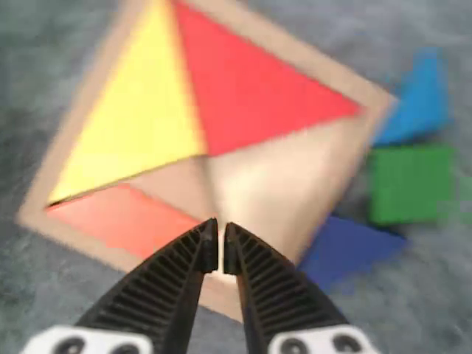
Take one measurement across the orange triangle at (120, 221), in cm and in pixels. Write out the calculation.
True span ~ 2.9 cm
Edges: (109, 246), (136, 189)
Apparent span = sqrt((136 - 109)**2 + (246 - 189)**2) = 63 px
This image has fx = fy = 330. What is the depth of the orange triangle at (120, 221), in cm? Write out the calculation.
Distance = focal length * true span / apparent span = 330 * 2.9 / 63 = 15.2 cm
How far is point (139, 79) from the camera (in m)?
0.139
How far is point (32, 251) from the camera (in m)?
0.161
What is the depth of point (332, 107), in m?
0.144
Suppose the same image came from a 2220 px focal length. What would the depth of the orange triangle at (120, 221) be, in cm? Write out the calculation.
Distance = focal length * true span / apparent span = 2220 * 2.9 / 63 = 102.2 cm
